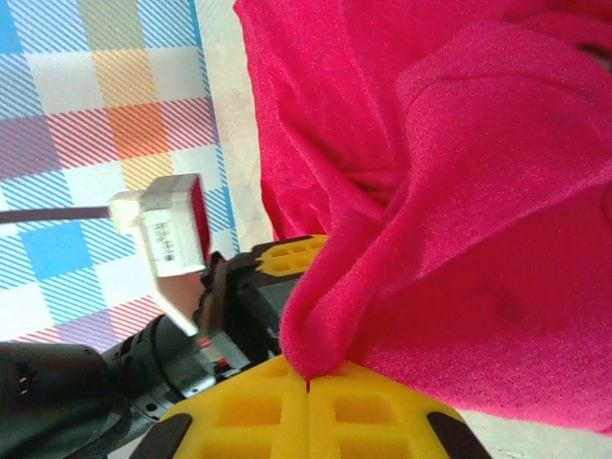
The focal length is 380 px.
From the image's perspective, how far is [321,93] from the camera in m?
0.344

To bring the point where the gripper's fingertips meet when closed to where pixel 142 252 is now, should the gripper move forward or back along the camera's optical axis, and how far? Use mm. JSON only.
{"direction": "forward", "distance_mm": 83}

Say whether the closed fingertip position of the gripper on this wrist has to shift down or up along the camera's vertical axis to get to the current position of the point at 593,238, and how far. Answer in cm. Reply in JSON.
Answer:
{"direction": "up", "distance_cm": 3.2}

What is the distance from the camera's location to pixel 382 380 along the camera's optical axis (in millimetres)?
74

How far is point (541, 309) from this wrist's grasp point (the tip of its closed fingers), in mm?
102

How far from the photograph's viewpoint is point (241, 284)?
0.673 feet

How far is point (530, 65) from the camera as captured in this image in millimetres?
156

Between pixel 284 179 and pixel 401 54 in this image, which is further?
pixel 284 179

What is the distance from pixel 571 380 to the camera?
138 millimetres

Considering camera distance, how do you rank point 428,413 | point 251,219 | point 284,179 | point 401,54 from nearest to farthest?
point 428,413 < point 401,54 < point 284,179 < point 251,219

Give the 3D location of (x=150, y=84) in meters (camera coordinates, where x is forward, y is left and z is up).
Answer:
(0.645, 0.261, 0.253)

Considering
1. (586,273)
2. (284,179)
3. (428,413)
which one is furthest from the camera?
(284,179)

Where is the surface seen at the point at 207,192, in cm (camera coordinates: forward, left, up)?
(73.8, 18.4, 7.5)

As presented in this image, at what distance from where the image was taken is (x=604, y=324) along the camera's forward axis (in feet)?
0.455

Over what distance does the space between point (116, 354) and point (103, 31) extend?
584mm

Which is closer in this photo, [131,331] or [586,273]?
[586,273]

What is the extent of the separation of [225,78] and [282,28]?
0.204 m

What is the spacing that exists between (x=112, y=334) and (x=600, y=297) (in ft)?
2.474

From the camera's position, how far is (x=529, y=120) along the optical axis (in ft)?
0.480

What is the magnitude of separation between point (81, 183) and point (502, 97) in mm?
653

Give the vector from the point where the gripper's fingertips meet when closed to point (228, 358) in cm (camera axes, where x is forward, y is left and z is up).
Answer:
(8.4, 3.6, -2.5)

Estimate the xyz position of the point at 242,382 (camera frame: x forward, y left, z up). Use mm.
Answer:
(74, 12, -30)

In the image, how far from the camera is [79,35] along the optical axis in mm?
581

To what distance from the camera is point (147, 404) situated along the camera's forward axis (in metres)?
0.202

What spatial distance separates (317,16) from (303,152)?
0.120m

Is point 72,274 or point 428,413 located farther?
point 72,274

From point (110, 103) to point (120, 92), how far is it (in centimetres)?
2.5
